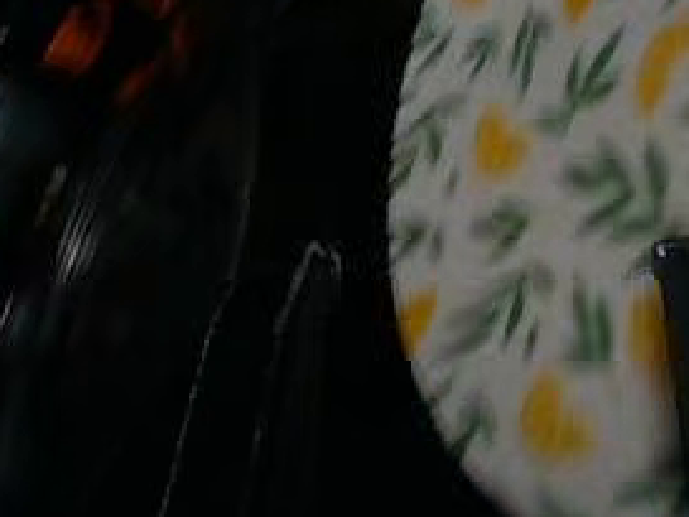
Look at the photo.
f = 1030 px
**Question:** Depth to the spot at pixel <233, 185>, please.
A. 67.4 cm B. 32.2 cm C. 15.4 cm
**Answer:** B

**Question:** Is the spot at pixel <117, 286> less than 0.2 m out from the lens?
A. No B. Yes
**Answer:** A

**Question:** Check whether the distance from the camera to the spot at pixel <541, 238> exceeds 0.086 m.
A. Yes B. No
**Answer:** A

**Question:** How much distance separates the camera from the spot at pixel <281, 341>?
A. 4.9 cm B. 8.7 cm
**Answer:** B

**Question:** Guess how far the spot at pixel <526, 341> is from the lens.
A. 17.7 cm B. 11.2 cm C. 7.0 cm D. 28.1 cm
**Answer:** A

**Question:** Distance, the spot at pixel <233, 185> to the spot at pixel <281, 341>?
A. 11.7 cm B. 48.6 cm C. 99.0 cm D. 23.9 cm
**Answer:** D

